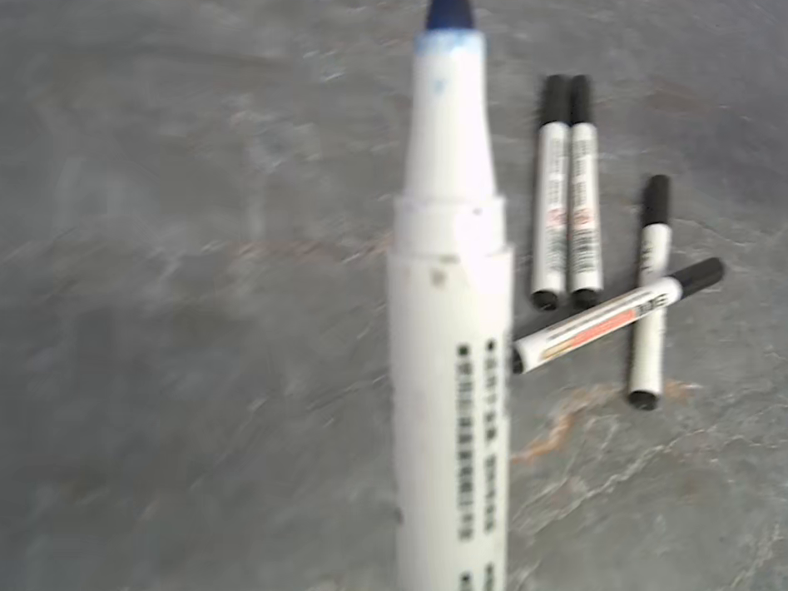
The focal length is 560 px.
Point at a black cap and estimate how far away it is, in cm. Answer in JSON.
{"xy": [656, 196], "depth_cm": 33.1}
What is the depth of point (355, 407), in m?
0.231
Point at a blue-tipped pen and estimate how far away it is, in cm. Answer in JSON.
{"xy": [451, 2], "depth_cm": 5.3}
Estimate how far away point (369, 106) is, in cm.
27.8
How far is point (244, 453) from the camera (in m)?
0.208
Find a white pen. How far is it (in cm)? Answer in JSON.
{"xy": [451, 259], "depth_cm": 5.4}
